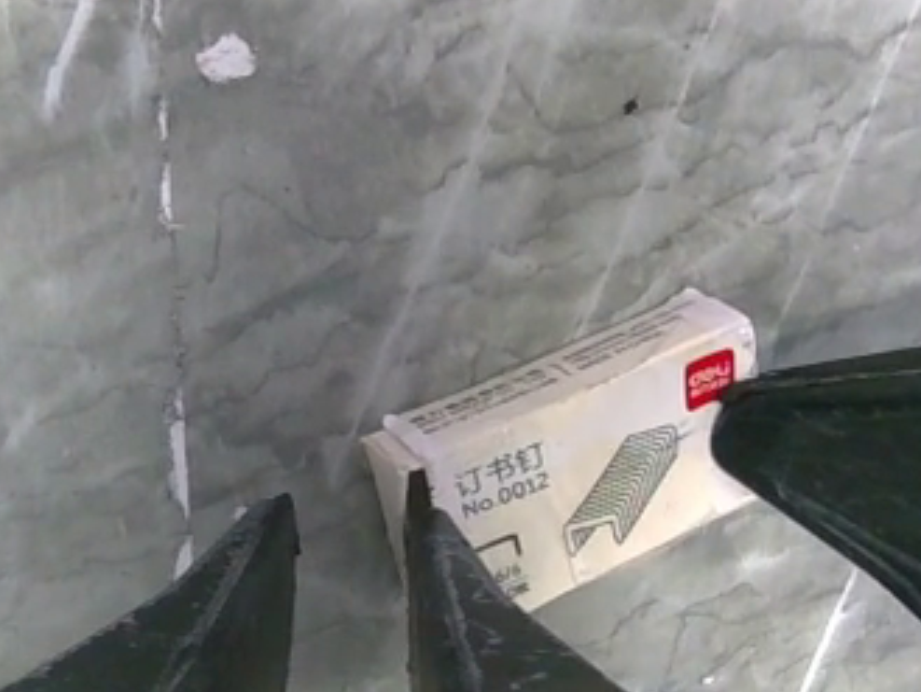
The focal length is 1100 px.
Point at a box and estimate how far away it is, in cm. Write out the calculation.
Position in the image: (569, 460)
Endpoints: (538, 359), (625, 562)
Apparent span = √((625 − 538)² + (562 − 359)²) = 221 px
Real span ≈ 3.3 cm
Depth = focal length × real span ÷ apparent span = 1100 × 3.3 ÷ 221 = 16.4 cm
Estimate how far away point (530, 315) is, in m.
0.163
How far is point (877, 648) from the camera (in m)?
0.212
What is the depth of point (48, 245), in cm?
13.5
